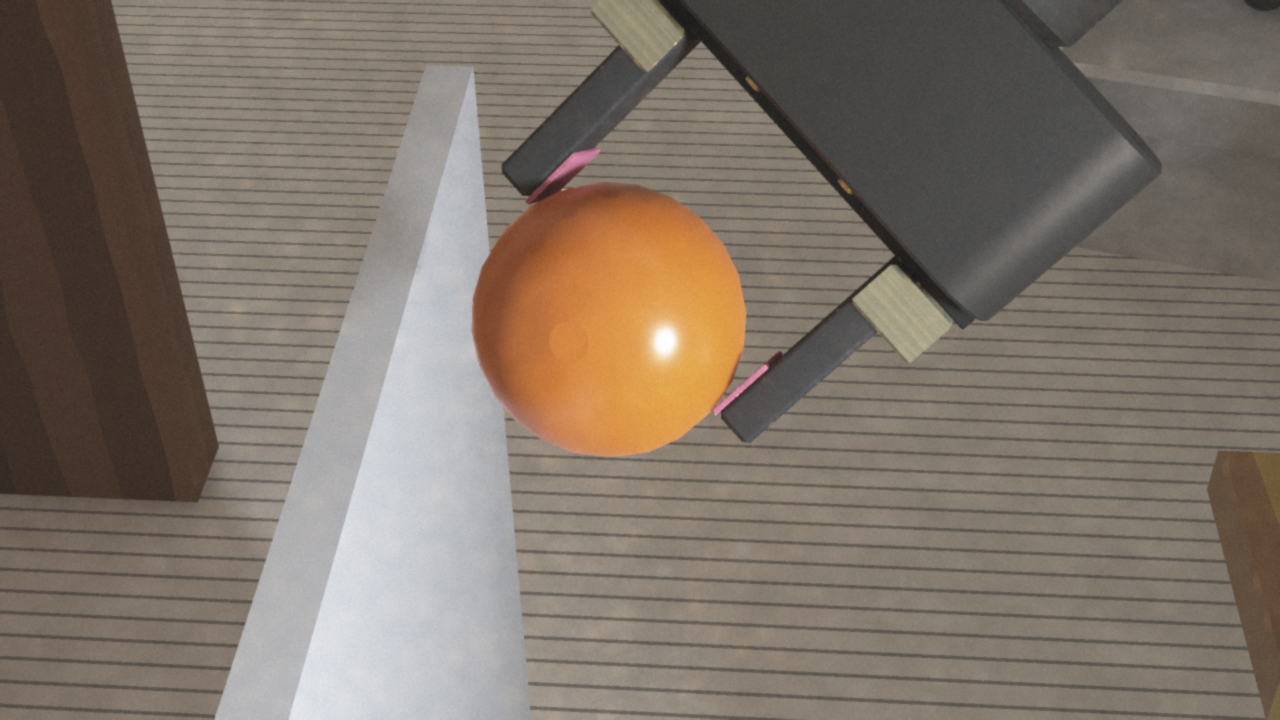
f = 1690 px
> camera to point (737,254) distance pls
~194.7cm
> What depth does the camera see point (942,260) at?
~40.5cm
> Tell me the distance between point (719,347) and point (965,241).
~6.8cm
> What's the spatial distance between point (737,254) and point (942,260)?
~154.5cm
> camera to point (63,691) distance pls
~148.0cm
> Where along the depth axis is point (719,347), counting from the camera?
~42.9cm
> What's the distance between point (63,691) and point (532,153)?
~119.2cm
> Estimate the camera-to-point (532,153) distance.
~44.2cm
